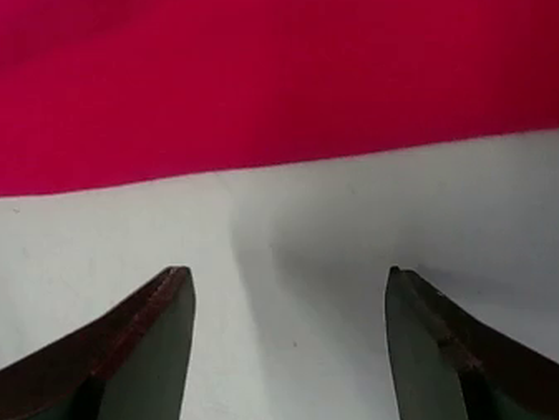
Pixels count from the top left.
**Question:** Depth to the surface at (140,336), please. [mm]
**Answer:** 103 mm

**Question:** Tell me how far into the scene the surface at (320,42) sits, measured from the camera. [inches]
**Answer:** 5.3 in

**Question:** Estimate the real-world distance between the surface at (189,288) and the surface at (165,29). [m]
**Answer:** 0.061 m

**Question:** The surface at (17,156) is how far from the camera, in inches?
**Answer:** 8.0 in

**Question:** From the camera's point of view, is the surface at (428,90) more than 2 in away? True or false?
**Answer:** true

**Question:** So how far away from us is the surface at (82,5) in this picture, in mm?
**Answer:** 161 mm

